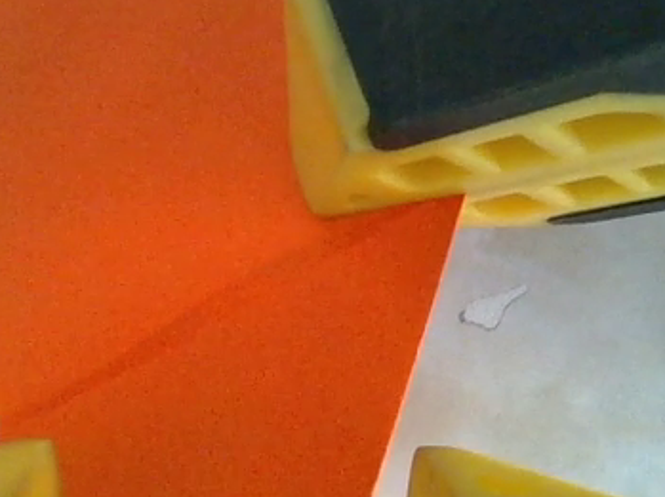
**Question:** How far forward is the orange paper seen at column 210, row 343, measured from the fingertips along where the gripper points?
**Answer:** 4.9 centimeters

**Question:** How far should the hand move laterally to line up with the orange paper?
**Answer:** 0.5 centimeters left

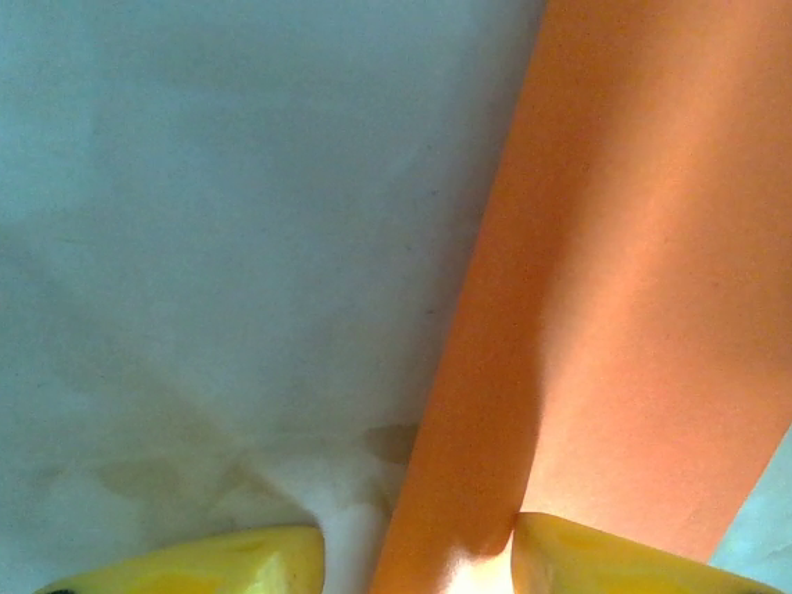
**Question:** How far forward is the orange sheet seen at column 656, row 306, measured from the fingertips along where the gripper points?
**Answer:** 1.1 centimeters

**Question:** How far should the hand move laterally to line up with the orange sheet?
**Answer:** 3.9 centimeters right

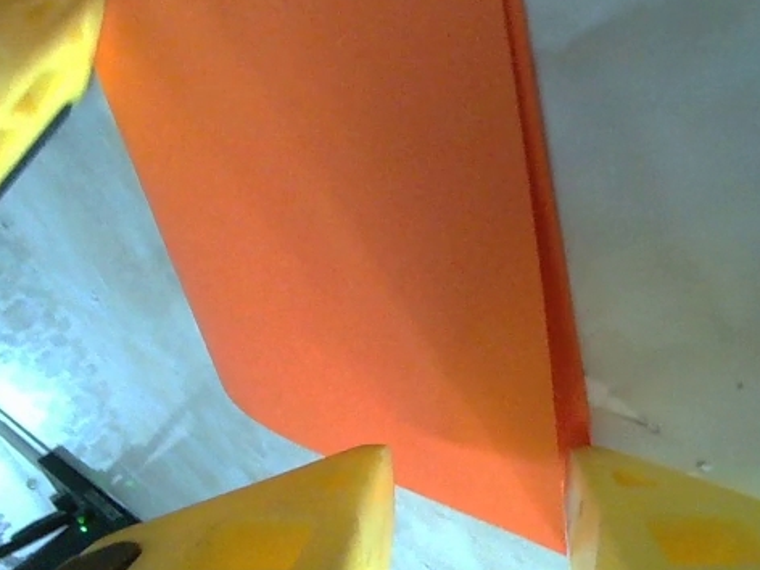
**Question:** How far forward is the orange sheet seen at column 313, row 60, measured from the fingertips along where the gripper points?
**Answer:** 1.9 centimeters

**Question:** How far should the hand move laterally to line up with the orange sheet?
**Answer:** 2.3 centimeters left

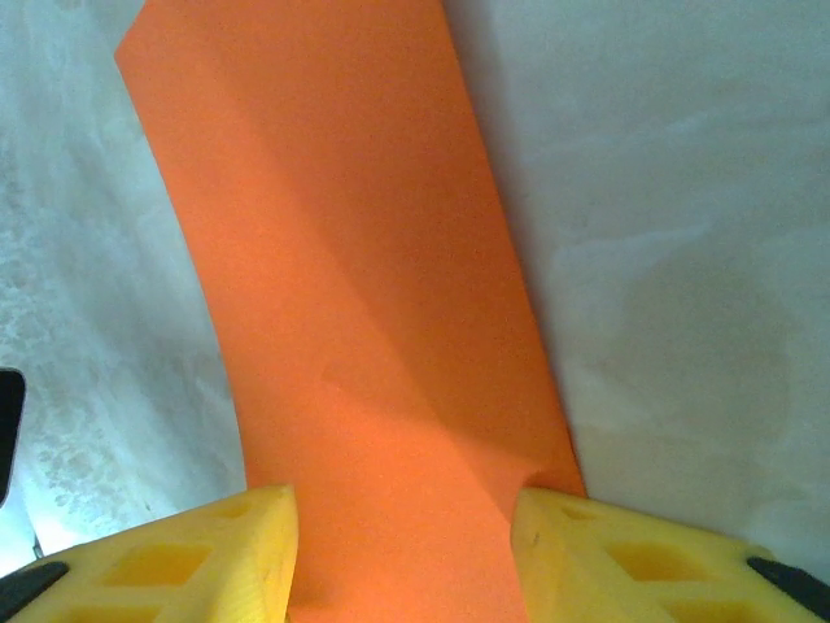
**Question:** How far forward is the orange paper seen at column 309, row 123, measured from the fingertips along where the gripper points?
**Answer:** 3.6 centimeters

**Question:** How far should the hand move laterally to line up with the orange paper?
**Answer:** 2.1 centimeters left

